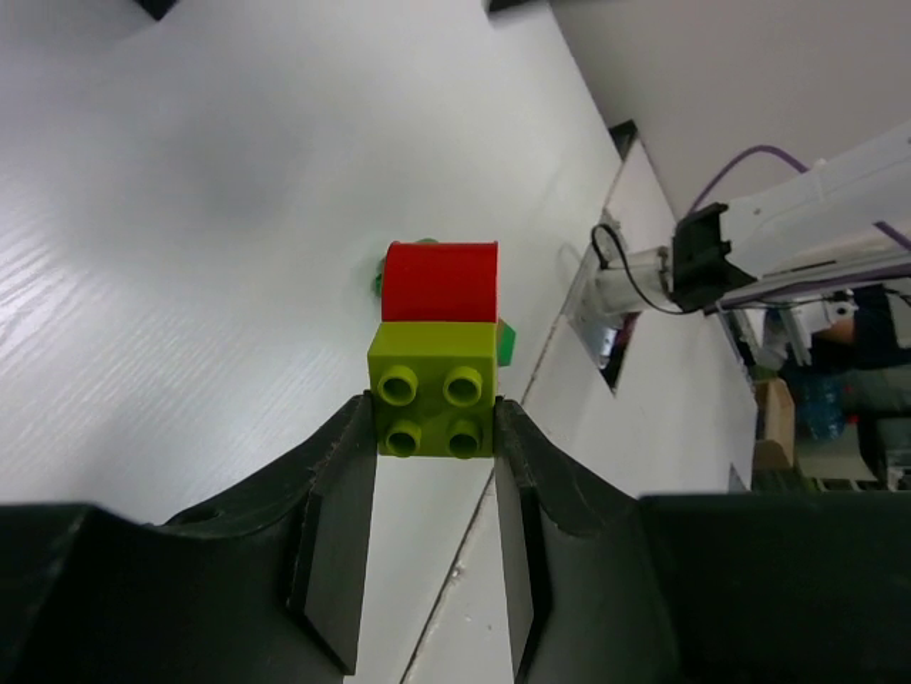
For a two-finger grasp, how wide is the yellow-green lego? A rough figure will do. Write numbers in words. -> three centimetres
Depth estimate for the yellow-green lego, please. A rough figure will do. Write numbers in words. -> fourteen centimetres
